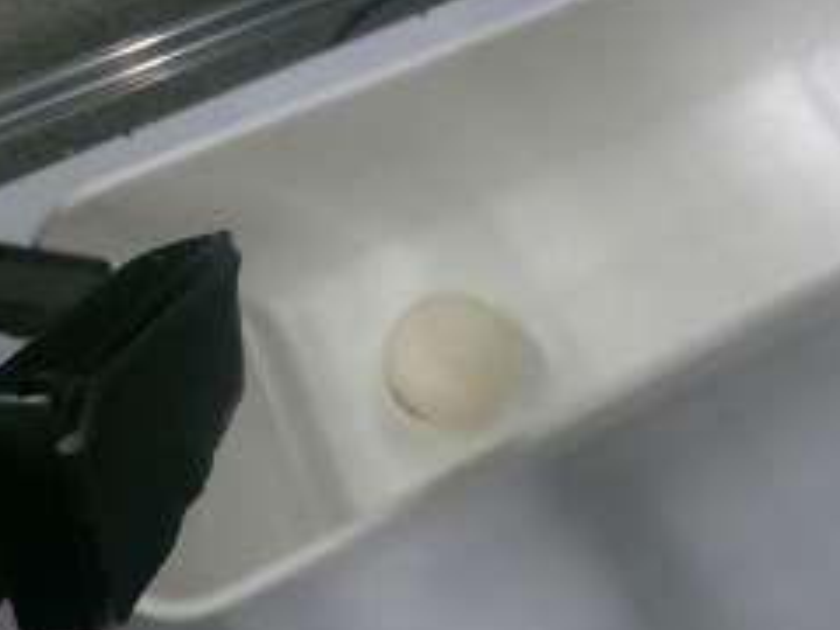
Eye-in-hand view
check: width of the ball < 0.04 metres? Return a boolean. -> false
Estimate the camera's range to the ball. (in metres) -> About 0.252 metres from the camera.
